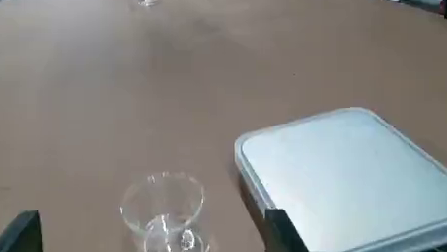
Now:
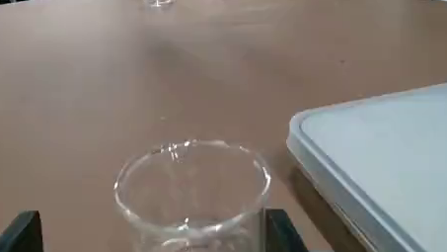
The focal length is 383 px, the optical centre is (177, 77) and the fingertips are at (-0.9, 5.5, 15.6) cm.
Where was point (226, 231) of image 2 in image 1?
[185, 227]
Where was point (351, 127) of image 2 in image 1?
[275, 148]
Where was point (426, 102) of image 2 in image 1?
[332, 126]
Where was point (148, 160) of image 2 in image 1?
[138, 189]
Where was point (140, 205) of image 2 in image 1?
[135, 214]
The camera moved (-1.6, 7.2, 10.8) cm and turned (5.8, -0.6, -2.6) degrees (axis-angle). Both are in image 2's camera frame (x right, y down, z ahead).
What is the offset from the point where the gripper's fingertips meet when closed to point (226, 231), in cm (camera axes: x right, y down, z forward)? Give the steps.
Match in image 1: (185, 227)
Lens distortion: small
With the camera's turn undone = (185, 227) rotated by (-5.8, 0.6, 2.6) degrees = (181, 274)
Parallax in x = 181 - 226 = -45 px
Pixels from centre = 181 - 177 = 4 px
Depth = (focal length · move right - pixels from centre · move ahead) / parallax = (383 · (-1.6) - 4 · 10.8) / (-45) = (-612.8 - 43.2) / (-45) = -656 / (-45) = 14.6 cm
Right of the camera = (x - centre x) · depth / focal length = (226 - 177) · 14.6 / 383 = 1.9 cm
Down from the camera = (y - centre y) · depth / focal length = (231 - 77) · 14.6 / 383 = 5.9 cm
Offset = (right, down, depth) - fingertips = (1.9, 5.9, 14.6) - (-0.9, 5.5, 15.6) = (2.8, 0.4, -1.0) cm
Between the fingers? maybe
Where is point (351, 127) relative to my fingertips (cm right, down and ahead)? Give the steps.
Match in image 1: (275, 148)
Lens distortion: small
With the camera's turn undone = (275, 148) rotated by (-5.8, 0.6, 2.6) degrees = (277, 194)
Parallax in x = 277 - 351 = -74 px
Pixels from centre = 277 - 177 = 100 px
Depth = (focal length · move right - pixels from centre · move ahead) / parallax = (383 · (-1.6) - 100 · 10.8) / (-74) = (-612.8 - 1080) / (-74) = -1692.8 / (-74) = 22.9 cm
Right of the camera = (x - centre x) · depth / focal length = (351 - 177) · 22.9 / 383 = 10.4 cm
Down from the camera = (y - centre y) · depth / focal length = (127 - 77) · 22.9 / 383 = 3.0 cm
Offset = (right, down, depth) - fingertips = (10.4, 3.0, 22.9) - (-0.9, 5.5, 15.6) = (11.3, -2.5, 7.3) cm
Between the fingers? no
